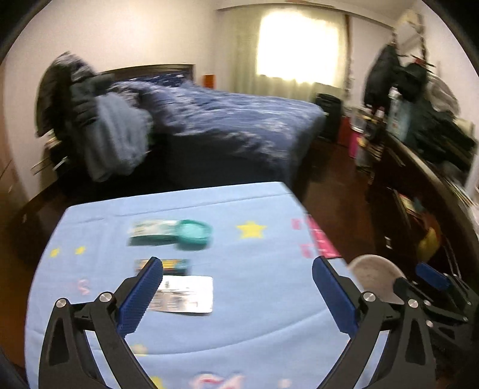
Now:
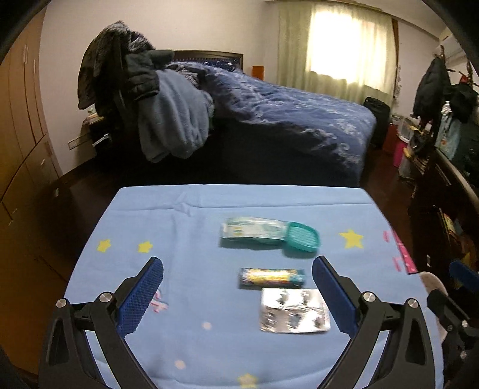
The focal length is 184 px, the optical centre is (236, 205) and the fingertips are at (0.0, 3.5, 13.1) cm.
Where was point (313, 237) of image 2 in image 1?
[204, 231]
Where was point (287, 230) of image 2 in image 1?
[179, 227]
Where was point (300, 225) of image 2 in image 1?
[191, 222]
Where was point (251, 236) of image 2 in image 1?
[148, 234]
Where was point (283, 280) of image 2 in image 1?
[168, 268]
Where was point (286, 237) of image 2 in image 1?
[178, 233]
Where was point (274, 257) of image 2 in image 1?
[168, 250]
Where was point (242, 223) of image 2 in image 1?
[144, 224]
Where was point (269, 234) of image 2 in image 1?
[163, 231]
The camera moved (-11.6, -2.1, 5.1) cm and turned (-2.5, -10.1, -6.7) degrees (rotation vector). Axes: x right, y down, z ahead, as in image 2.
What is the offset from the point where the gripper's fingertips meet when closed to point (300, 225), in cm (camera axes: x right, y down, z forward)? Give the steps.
Same point in image 1: (191, 222)
Lens distortion: small
Without the rotation = (191, 222) rotated by (2.5, 10.1, 6.7) degrees = (223, 210)
Disparity in x = 223 - 300 = -77 px
Pixels from centre = 223 - 236 = -13 px
Depth = (focal length * move right - pixels from centre * move ahead) / disparity = (184 * (-11.6) - (-13) * 5.1) / (-77) = (-2134.4 - (-66.3)) / (-77) = -2068.1 / (-77) = 26.9 cm
Right of the camera ~ 9.8 cm
Down from the camera ~ 3.0 cm
Offset = (right, down, depth) - fingertips = (9.8, 3.0, 26.9) - (0.0, 3.5, 13.1) = (9.8, -0.5, 13.8) cm
Between the fingers? no
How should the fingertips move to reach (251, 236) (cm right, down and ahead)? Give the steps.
Same point in image 1: (148, 234)
Lens distortion: too large to triangulate
Depth ~ 24.5 cm
Right of the camera = (x - centre x) * depth / focal length = (251 - 236) * 24.5 / 184 = 2.0 cm
Down from the camera = (y - centre y) * depth / focal length = (236 - 205) * 24.5 / 184 = 4.1 cm
Offset = (right, down, depth) - fingertips = (2.0, 4.1, 24.5) - (0.0, 3.5, 13.1) = (2.0, 0.6, 11.4) cm
Between the fingers? no
